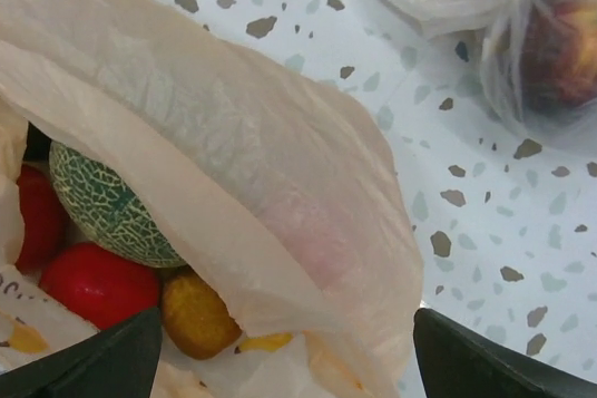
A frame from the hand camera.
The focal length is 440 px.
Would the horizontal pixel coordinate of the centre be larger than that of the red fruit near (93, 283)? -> yes
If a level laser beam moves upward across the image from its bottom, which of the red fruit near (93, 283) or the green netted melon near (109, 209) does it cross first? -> the red fruit
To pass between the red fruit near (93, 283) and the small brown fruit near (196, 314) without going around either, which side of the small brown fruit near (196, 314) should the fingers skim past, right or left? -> left
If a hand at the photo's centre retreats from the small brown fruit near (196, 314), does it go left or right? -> right
